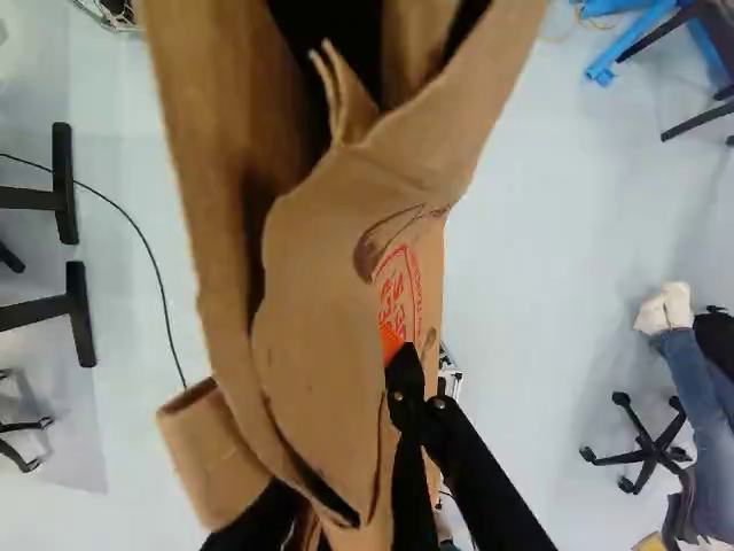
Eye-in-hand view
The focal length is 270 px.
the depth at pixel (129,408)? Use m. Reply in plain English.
1.55 meters or so.

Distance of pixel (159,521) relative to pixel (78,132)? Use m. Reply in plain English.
Around 2.29 meters.

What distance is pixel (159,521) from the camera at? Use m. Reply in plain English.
1.70 meters or so.

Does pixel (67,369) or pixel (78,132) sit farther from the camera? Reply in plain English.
Pixel (67,369) sits farther back.

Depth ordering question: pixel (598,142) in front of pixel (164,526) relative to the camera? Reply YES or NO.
YES

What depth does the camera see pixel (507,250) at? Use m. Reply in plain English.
1.37 meters.

